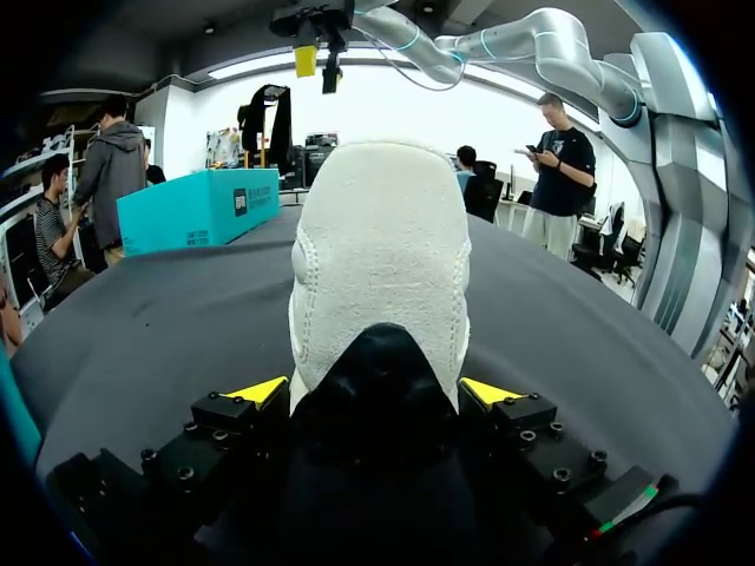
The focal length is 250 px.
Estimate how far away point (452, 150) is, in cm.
278.1
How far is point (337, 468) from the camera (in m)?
0.085
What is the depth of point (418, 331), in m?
0.078
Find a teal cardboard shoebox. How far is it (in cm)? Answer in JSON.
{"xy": [201, 209], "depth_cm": 32.7}
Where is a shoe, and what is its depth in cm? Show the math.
Position in the image: (381, 247)
Edge pixels: (295, 276), (467, 276)
Size in pixels = 467 - 295 = 172 px
Actual size ~ 5.9 cm
Distance from the camera = focal length * actual size / size in pixels = 250 * 5.9 / 172 = 8.6 cm
